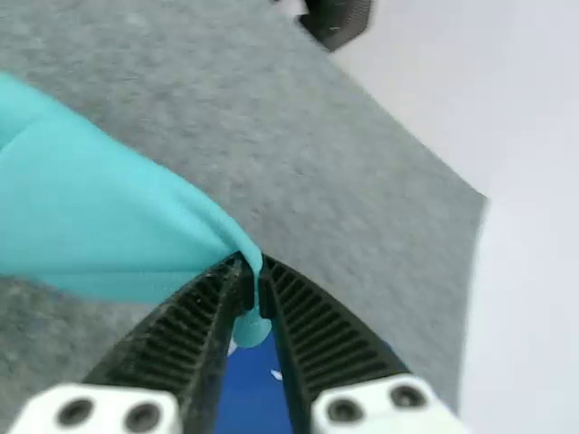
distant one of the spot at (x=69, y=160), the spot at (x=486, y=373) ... the spot at (x=486, y=373)
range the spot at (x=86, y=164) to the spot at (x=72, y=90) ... 16 cm
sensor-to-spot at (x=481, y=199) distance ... 60 cm
